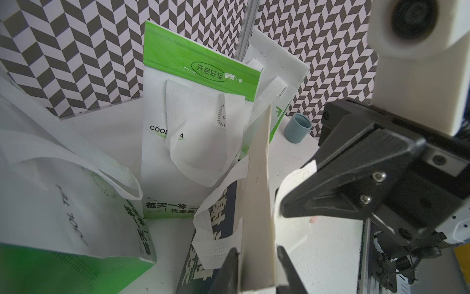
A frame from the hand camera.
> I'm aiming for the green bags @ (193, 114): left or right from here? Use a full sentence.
To center on the green bags @ (193, 114), the arm must translate left.
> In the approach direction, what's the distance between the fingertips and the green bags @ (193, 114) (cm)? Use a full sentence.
The along-axis distance from the fingertips to the green bags @ (193, 114) works out to 11.9cm.
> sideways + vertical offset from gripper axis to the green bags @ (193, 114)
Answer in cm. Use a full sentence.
The alignment correction needed for the green bags @ (193, 114) in the gripper frame is 6.1cm to the left and 4.6cm up.
